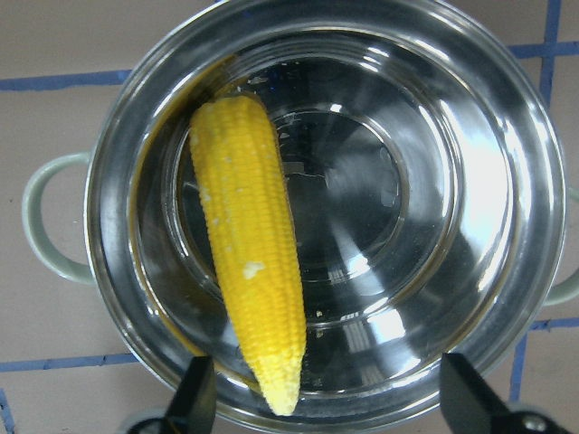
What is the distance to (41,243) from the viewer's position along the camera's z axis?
0.219m

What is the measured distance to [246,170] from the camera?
0.208 meters

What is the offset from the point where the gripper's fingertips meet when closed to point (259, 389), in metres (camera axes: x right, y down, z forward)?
(-0.031, 0.042, 0.083)

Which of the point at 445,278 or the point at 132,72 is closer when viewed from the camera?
the point at 132,72

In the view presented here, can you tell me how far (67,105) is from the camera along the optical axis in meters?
0.314

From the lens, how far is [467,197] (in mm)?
273

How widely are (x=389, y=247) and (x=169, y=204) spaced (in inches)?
6.26

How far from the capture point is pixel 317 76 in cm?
26.6

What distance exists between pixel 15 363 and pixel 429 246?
0.372 m

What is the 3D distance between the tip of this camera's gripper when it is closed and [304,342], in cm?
6.4

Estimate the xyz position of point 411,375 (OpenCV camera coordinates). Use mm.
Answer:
(70, 93, 248)

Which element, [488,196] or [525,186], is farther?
[488,196]

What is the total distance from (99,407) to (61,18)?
13.13 inches

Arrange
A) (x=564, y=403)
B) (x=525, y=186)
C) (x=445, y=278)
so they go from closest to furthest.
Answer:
(x=525, y=186) → (x=445, y=278) → (x=564, y=403)

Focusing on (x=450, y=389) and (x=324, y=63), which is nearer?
(x=450, y=389)

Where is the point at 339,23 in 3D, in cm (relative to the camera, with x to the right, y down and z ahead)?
(2.2, -8.9, 19.2)

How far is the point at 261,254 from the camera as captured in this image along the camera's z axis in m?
0.209

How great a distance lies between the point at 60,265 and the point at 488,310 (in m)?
0.235

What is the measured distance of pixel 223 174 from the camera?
20.8 centimetres

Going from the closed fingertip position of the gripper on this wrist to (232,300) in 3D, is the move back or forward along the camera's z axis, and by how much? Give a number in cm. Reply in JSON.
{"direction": "forward", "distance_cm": 5.5}

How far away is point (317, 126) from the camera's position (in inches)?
11.38

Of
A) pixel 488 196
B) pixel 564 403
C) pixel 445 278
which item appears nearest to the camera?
pixel 488 196

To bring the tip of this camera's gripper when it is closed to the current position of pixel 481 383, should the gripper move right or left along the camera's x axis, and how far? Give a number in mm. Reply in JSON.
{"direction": "right", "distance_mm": 44}

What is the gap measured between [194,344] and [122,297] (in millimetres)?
49

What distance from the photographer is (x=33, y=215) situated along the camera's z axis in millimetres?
215

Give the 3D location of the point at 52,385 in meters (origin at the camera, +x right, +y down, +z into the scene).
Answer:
(-0.220, 0.153, 0.383)

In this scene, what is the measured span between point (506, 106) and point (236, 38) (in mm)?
131
